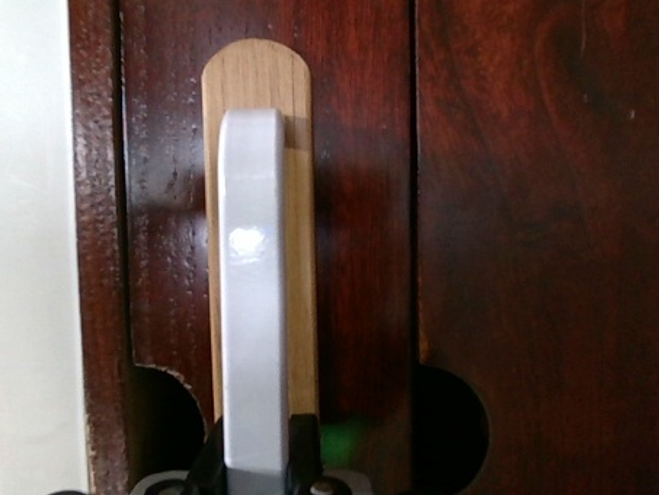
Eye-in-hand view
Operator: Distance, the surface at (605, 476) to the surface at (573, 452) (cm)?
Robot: 1.1
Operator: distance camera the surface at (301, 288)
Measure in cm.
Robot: 15.1
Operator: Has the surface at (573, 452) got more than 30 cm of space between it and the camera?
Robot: No.
